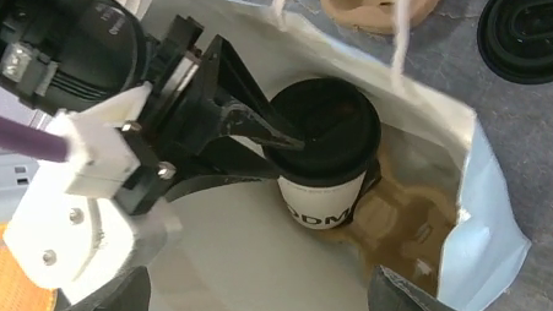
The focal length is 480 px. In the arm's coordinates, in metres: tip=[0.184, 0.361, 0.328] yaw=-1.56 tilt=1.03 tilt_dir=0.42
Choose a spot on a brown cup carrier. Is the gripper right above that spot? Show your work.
Brown cup carrier: at (399, 227)
Where the gripper would land: (461, 245)
Offset right in the picture ≈ -0.041 m
Offset up in the picture ≈ 0.016 m
Picture right, in the arm's axes = (cos(yaw), sin(yaw)) = (cos(-1.56), sin(-1.56)) = (0.011, -1.000)
Picture up, in the arm's axes = (-sin(yaw), cos(yaw)) = (1.000, 0.011)
Move = offset right × picture right + offset up × picture up = -0.041 × (0.011, -1.000) + 0.016 × (1.000, 0.011) = (0.016, 0.041) m
Target = tip + move = (0.184, 0.361) + (0.016, 0.041) = (0.200, 0.402) m
Distance to move = √(0.016² + 0.041²) = 0.044 m
Lined up (within 0.02 m)? 0.044 ≥ 0.02, so no
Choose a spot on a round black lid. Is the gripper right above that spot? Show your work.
Round black lid: at (535, 31)
Where the gripper would land: (461, 245)
Offset right in the picture ≈ 0.062 m
Offset up in the picture ≈ 0.166 m
Picture right, in the arm's axes = (cos(yaw), sin(yaw)) = (cos(-1.56), sin(-1.56)) = (0.011, -1.000)
Picture up, in the arm's axes = (-sin(yaw), cos(yaw)) = (1.000, 0.011)
Move = offset right × picture right + offset up × picture up = 0.062 × (0.011, -1.000) + 0.166 × (1.000, 0.011) = (0.167, -0.060) m
Target = tip + move = (0.184, 0.361) + (0.167, -0.060) = (0.351, 0.301) m
Distance to move = √(0.167² + (-0.060)²) = 0.177 m
Lined up (within 0.02 m)? 0.177 ≥ 0.02, so no
